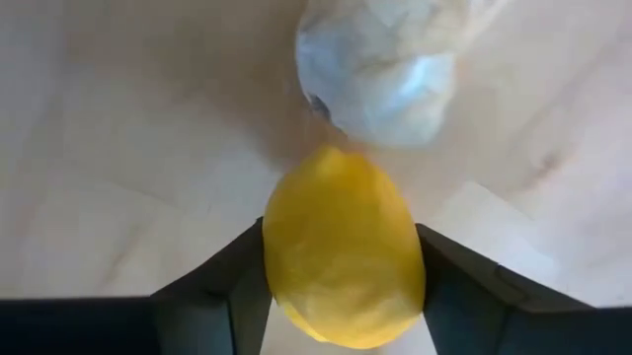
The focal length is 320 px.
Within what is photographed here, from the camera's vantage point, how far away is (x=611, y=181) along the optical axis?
14.2 cm

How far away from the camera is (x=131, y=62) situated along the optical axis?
10.1 cm

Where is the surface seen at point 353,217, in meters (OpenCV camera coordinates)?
(0.009, 0.010, 0.082)

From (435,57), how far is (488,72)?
3.0 cm

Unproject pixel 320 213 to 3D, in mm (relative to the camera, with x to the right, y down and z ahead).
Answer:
(1, 9, 83)

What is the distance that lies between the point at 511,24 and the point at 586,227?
11.5 cm

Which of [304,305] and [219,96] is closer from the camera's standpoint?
[304,305]

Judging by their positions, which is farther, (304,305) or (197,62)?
(197,62)

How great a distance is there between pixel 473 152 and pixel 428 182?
21 millimetres

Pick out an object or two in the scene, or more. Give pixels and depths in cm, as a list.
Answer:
- lemon (343,247): 8.0 cm

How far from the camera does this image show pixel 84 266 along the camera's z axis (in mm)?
145

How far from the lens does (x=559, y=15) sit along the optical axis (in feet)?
0.338

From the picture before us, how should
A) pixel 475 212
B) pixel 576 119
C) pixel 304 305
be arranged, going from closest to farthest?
pixel 304 305, pixel 576 119, pixel 475 212

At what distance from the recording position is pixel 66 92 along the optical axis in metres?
0.104

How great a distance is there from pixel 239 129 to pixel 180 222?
0.051 metres

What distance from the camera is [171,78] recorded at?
104 millimetres

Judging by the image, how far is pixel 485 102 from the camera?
117 millimetres

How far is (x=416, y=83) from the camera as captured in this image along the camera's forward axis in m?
0.089
